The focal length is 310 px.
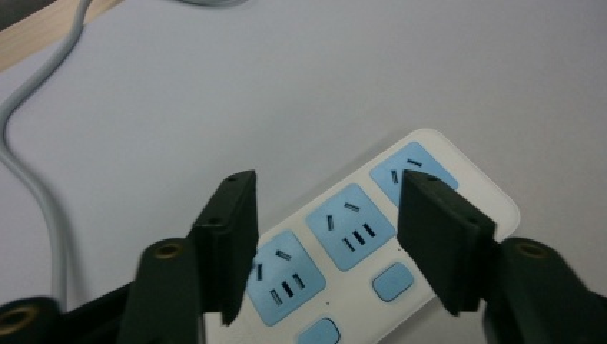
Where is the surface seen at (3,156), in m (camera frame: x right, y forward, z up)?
(-0.216, 0.222, 0.011)

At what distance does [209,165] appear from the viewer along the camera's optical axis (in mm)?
213

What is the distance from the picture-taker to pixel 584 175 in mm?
188

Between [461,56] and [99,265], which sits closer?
[99,265]

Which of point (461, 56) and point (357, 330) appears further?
point (461, 56)

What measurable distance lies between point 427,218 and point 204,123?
18.4cm

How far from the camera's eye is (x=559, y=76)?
0.221 m

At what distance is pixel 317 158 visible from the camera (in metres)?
0.208

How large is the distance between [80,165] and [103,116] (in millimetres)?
42

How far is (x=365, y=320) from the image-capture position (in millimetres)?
138

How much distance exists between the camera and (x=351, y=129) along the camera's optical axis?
0.707ft

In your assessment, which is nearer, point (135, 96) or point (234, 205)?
point (234, 205)

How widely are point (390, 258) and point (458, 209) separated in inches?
3.05

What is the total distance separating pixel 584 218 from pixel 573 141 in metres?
0.053

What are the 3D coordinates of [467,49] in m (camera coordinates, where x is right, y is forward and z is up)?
(0.127, 0.239, 0.095)

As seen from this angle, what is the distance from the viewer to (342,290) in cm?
14.4

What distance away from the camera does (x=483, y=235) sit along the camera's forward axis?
70mm

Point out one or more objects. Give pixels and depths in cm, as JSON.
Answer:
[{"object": "power strip", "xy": [372, 237], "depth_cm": 15.3}]
